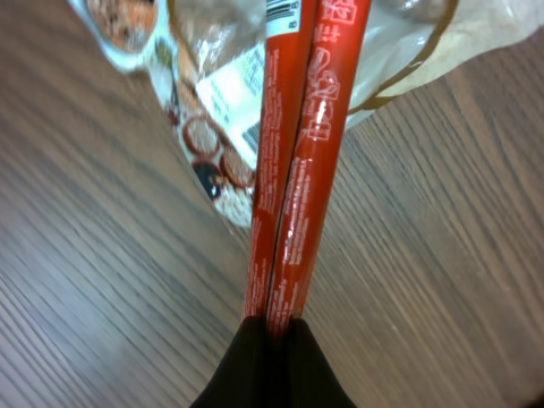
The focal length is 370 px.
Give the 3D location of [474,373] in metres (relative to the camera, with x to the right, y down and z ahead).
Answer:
(0.121, 0.101, 0.215)

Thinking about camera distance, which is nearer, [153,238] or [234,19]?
[234,19]

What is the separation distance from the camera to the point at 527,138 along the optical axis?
205 mm

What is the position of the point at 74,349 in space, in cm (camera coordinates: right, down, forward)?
(-11.6, 8.5, 21.7)

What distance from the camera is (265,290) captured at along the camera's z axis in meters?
0.089

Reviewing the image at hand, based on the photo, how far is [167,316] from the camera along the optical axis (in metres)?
0.215

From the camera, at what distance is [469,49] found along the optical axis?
192 mm

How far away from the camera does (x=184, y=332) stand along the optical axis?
216 millimetres

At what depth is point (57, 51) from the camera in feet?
0.675

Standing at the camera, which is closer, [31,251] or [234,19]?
[234,19]

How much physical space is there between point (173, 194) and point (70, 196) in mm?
59

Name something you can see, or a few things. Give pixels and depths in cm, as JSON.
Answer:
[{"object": "thin red packet", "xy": [295, 170], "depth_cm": 8.2}]

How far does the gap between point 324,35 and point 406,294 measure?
175 millimetres

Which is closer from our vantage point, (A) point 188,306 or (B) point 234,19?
(B) point 234,19

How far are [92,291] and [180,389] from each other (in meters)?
0.077

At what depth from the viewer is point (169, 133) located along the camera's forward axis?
0.683 ft

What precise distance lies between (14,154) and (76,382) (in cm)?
13.7

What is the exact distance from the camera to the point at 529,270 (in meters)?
0.210
